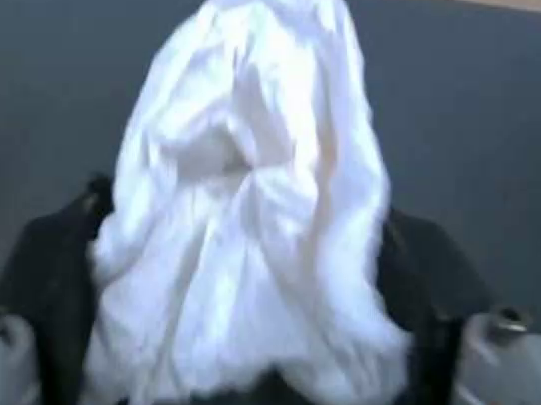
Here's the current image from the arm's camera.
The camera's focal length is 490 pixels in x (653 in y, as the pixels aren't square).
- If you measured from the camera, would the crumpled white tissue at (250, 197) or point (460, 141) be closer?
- The crumpled white tissue at (250, 197)
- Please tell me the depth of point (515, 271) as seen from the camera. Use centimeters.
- 14.3 cm
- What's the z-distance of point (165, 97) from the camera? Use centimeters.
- 10.8 cm
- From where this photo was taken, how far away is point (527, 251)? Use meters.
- 0.147 m
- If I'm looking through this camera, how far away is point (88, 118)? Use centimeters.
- 14.2 cm
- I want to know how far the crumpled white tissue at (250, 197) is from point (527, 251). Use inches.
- 3.3 in
